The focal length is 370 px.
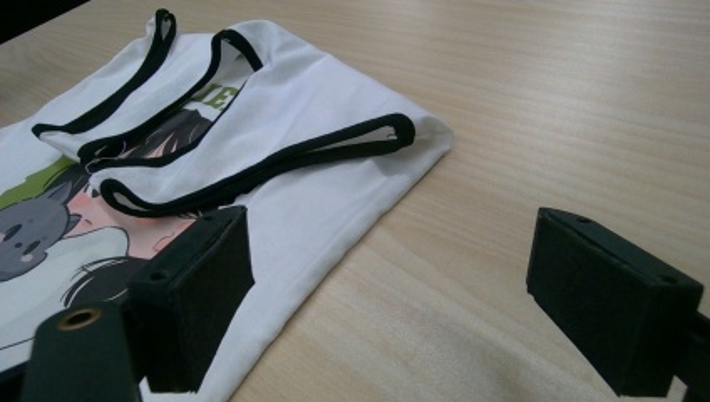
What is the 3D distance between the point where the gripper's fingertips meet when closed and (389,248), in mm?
57

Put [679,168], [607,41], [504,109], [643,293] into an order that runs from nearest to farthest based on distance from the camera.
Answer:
[643,293] → [679,168] → [504,109] → [607,41]

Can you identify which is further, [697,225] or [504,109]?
[504,109]

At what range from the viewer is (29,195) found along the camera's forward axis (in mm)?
240

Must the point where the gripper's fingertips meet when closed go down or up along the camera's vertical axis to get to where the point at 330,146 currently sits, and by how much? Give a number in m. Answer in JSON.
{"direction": "up", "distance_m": 0.037}

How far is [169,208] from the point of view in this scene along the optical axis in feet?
0.654

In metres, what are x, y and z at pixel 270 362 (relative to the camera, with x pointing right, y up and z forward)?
(-0.033, -0.064, 0.144)

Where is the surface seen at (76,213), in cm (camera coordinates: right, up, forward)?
(-16.8, -0.8, 21.9)

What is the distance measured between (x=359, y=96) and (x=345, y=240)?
0.107 meters

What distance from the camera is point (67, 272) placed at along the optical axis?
19.0 centimetres

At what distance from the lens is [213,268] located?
0.257 feet

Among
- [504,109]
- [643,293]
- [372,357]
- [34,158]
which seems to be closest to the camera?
[643,293]

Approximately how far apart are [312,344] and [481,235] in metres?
0.087

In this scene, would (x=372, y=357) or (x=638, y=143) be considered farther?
(x=638, y=143)

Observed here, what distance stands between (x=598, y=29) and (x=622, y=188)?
145 millimetres

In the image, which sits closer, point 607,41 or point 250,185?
point 250,185

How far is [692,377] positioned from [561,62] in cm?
21.8

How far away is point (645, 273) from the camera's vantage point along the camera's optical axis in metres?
0.066

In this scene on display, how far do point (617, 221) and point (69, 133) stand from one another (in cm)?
34.0

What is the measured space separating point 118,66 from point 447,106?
1.005 ft

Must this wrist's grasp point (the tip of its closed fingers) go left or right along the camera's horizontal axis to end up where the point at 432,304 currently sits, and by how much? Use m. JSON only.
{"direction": "right", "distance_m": 0.023}

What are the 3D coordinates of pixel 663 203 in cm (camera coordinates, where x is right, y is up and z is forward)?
(13.5, -0.1, 15.7)

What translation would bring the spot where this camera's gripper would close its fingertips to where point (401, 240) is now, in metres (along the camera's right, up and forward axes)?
(0.013, -0.012, 0.057)

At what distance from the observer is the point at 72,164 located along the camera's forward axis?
0.254 m

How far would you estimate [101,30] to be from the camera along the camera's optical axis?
0.426 meters

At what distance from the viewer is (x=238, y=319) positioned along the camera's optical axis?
0.505 feet

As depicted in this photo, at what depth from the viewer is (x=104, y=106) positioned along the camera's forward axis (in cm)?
28.4
